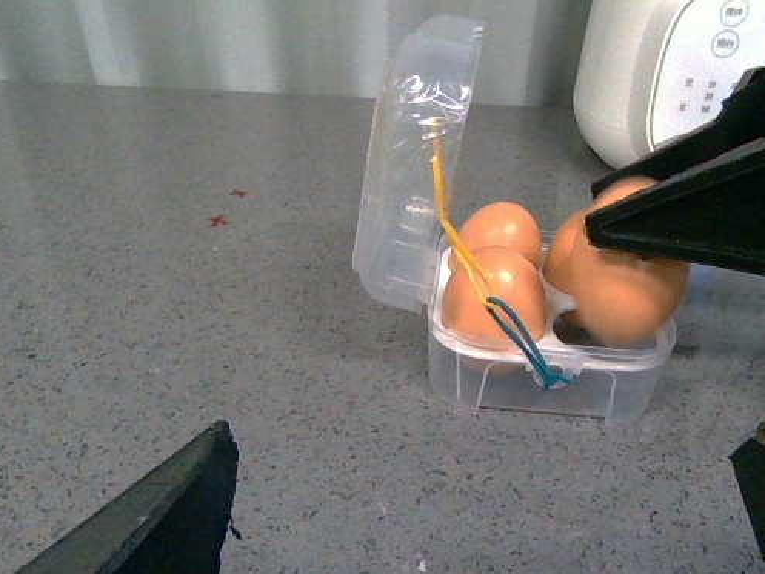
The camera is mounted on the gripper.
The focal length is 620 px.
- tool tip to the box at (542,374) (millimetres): 127
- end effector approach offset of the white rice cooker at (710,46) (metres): 0.350
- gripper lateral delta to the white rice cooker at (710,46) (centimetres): 17.2 right
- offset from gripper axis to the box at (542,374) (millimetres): 32 right and 62 down
